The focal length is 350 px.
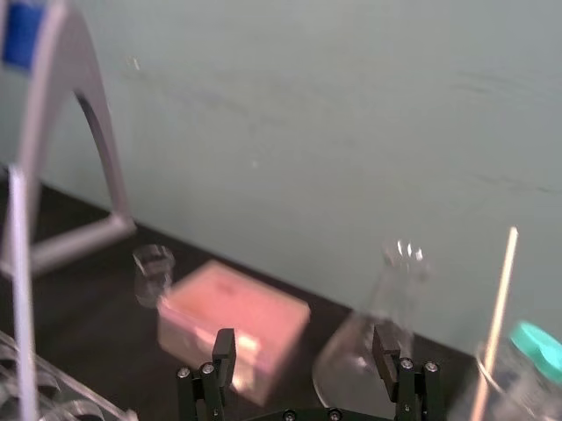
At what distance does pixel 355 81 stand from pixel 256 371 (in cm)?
50.0

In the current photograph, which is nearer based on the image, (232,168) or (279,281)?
(279,281)

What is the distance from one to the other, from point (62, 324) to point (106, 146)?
0.677 ft

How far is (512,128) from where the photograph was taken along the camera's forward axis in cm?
52.8

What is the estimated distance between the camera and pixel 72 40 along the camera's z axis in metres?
0.334

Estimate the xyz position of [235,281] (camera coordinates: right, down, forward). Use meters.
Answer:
(-0.049, 0.066, 0.348)

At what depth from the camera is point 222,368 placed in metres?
0.152

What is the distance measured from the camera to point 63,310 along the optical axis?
344 mm

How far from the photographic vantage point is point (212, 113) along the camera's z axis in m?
0.717

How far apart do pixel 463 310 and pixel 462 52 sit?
1.471 feet

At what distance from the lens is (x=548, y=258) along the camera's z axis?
562mm

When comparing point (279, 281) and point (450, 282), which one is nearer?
point (279, 281)

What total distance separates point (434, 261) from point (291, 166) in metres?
0.325

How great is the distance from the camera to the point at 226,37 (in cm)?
65.6

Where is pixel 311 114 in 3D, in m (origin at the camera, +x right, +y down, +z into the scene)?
(0.050, -0.189, 0.641)

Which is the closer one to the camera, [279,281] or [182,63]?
[279,281]

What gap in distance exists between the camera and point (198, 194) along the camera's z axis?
2.615 feet
